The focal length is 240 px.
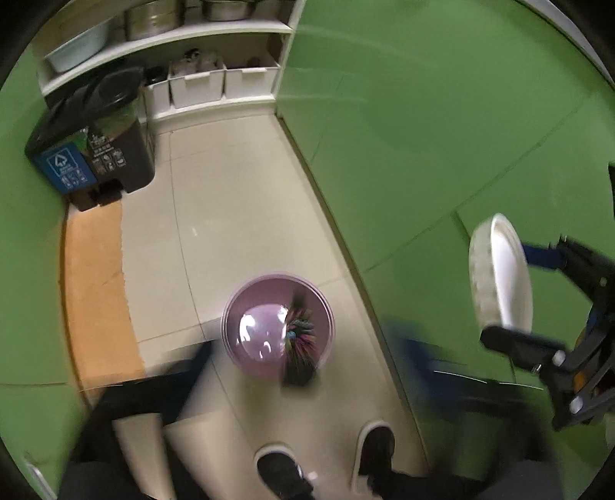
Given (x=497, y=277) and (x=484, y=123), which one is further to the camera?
(x=484, y=123)

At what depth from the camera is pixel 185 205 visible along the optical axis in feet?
2.148

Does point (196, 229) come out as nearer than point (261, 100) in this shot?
Yes

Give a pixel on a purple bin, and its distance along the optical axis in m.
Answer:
[250,334], 0.545 m

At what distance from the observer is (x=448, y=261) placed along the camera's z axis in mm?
369

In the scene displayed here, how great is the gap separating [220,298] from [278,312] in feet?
0.542

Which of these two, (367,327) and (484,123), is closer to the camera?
(484,123)

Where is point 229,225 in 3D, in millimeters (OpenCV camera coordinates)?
(-240, -103, 670)

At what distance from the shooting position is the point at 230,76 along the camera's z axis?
64.3 centimetres

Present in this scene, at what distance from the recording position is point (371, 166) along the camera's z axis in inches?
19.03

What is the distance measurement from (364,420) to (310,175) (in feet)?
2.674

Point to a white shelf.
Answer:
(215,30)

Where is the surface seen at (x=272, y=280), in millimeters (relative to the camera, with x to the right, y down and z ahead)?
(-75, 41, 464)

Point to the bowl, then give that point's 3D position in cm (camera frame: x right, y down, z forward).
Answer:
[504,269], at (13.0, 0.6, 11.9)

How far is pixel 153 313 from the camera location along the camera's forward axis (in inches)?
20.70

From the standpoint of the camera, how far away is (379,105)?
390mm

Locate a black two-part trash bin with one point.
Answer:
(92, 153)

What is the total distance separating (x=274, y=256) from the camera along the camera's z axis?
0.674 metres

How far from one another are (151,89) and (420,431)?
1458mm

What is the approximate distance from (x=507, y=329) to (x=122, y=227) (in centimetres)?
86.1

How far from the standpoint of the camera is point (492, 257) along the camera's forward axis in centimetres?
9.9
